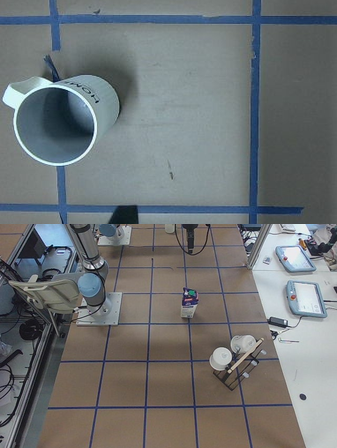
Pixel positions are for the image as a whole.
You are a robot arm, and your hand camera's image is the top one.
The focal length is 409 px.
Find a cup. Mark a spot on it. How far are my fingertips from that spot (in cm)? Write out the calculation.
Where the fingertips would meet: pixel (259, 216), depth ≈ 16.0 cm
Cup: pixel (58, 122), depth ≈ 48.3 cm
Ahead = object depth - fingertip depth = 48.3 - 16.0 = 32.3 cm
Right of the fingertips ≈ -21.2 cm
Down from the fingertips ≈ 0.5 cm
Straight-line distance = sqrt(ahead^2 + right^2 + down^2) = sqrt(32.3^2 + (-21.2)^2 + 0.5^2) = 38.6 cm
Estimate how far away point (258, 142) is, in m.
0.505
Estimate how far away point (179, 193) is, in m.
0.514
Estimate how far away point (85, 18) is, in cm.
48.7
